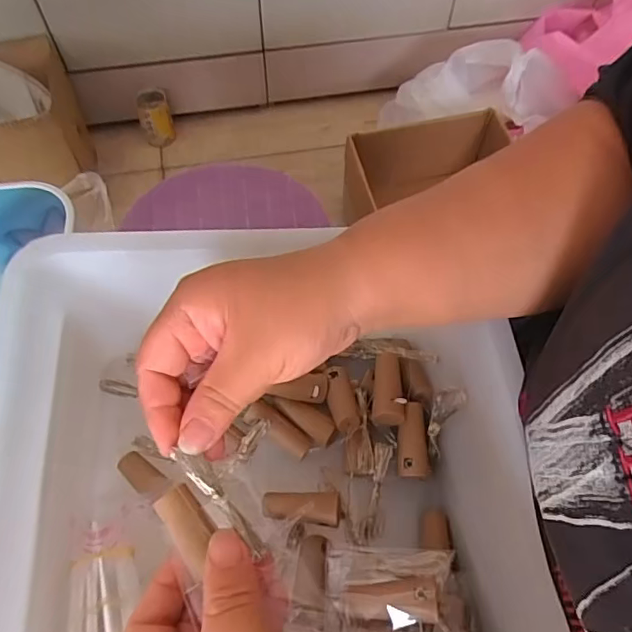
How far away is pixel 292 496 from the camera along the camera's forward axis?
0.337 meters

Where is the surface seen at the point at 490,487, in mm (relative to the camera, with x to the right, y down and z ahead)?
(100, 98, 301)

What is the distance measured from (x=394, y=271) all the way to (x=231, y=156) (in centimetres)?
95.4

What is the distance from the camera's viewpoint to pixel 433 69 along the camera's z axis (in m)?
1.055

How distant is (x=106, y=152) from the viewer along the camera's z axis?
44.22 inches

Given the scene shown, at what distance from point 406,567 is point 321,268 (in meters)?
0.184

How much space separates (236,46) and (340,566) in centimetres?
106.0

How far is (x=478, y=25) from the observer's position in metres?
1.130

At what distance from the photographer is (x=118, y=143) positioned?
1.127 meters

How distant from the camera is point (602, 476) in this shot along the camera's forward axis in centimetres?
19.5

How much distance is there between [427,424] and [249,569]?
18.7cm

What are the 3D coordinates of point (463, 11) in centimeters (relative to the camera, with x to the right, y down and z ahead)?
(29.6, -61.2, 108.9)

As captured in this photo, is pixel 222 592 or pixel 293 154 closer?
pixel 222 592

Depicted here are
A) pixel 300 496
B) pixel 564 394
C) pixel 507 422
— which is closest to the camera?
pixel 564 394

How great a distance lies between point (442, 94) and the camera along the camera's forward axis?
107.2 cm

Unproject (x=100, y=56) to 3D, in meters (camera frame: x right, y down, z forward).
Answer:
(-0.438, -0.526, 1.083)

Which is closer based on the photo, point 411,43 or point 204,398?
point 204,398

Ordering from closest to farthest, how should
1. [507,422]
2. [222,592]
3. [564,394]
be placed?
[222,592]
[564,394]
[507,422]

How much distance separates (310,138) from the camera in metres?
1.138

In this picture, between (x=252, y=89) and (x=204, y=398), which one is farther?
(x=252, y=89)

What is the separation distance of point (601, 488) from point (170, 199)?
0.636 meters

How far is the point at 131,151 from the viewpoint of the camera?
3.741ft

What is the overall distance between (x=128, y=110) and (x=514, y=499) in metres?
1.099
